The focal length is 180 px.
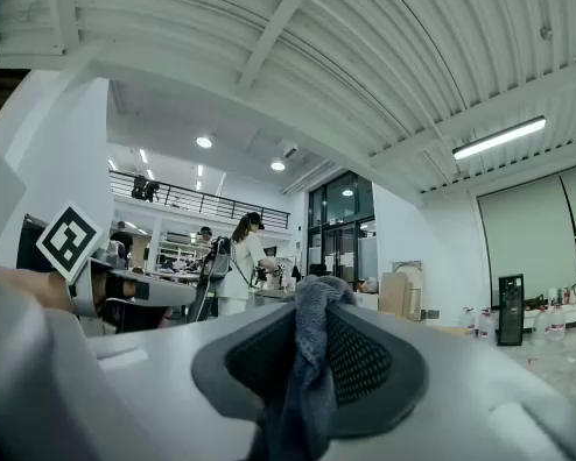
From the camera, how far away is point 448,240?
2.657m

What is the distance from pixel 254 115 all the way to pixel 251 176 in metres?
6.389

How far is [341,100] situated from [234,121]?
5.006 metres

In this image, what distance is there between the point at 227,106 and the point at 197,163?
6154 mm

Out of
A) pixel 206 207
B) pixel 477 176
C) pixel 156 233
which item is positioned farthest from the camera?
pixel 206 207

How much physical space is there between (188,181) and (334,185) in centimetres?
610.6

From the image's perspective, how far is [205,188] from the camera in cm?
724.0

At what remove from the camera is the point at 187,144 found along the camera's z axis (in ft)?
20.399

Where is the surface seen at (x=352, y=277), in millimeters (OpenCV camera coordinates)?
(1965, 1494, 5134)

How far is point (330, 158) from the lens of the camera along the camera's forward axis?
6.842 ft

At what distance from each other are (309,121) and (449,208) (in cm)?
334.2

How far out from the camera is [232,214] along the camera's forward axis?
24.373 ft

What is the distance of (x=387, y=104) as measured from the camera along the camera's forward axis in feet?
4.478

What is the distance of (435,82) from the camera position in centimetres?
95.9

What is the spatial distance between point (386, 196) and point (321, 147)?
3205 millimetres

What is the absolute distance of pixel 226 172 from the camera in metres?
7.359

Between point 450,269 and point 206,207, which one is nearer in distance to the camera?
point 450,269

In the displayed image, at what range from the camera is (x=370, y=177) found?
242.6 centimetres

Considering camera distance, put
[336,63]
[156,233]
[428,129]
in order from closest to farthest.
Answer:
[336,63] → [428,129] → [156,233]

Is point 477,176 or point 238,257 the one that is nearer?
point 238,257

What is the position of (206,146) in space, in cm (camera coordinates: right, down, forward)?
(-307.5, -304.4, 595.1)

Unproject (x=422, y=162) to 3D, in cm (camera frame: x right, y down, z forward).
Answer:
(212.5, -108.2, 217.8)
